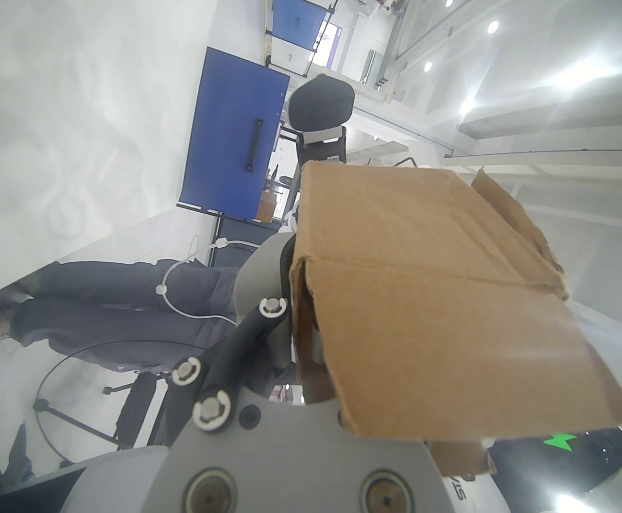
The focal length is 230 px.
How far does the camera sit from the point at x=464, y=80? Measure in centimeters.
It's 456.5 centimeters away.
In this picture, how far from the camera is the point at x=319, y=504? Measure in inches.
Somewhere near 1.7 inches.
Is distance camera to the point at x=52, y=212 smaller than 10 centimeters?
Nope.
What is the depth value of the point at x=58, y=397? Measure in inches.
Somewhere near 45.8 inches.
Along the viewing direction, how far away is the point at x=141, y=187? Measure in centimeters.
It's roughly 37.0 centimeters from the lens.
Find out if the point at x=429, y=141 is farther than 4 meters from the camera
Yep.
